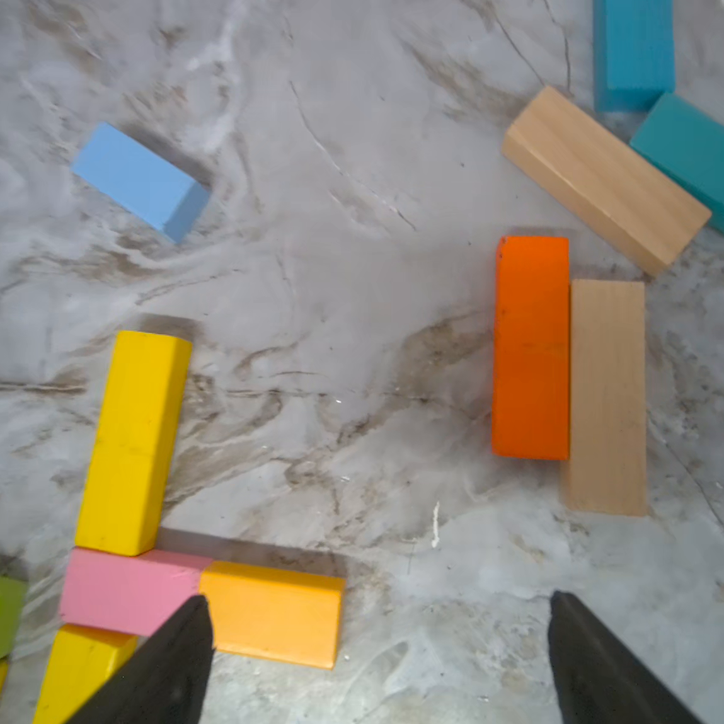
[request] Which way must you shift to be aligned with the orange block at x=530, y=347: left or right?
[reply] right
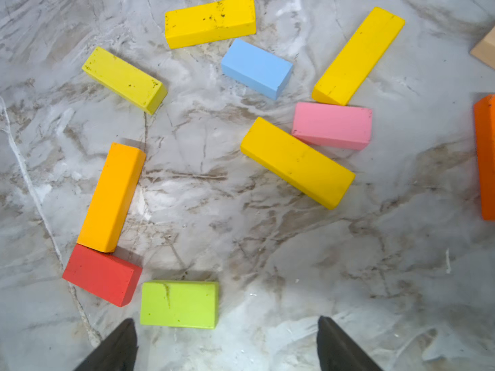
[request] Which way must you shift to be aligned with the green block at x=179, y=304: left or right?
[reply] left
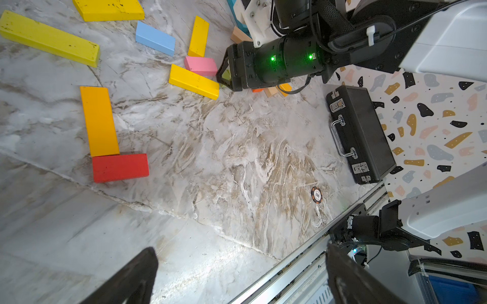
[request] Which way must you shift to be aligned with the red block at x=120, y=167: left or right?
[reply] left
